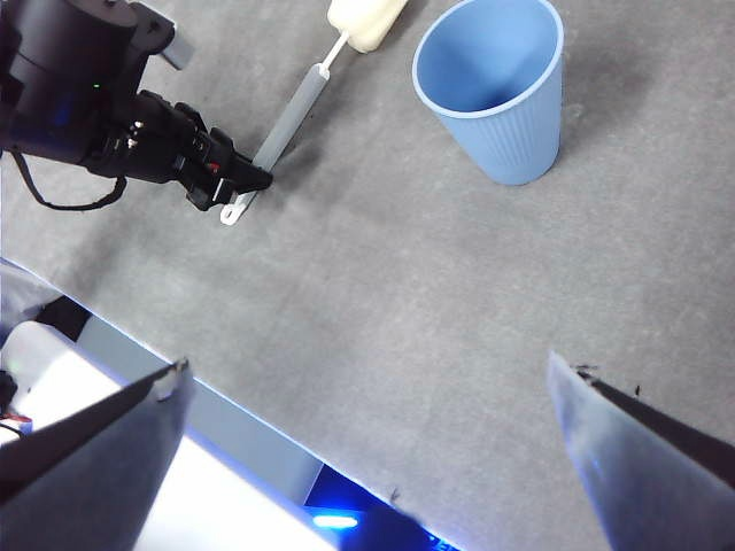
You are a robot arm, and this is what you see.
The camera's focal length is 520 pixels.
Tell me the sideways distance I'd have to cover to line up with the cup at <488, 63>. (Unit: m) Right by 0.073 m
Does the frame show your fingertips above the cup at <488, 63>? No
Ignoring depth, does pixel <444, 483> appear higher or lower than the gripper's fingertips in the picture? Lower
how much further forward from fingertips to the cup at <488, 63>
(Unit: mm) 246 mm
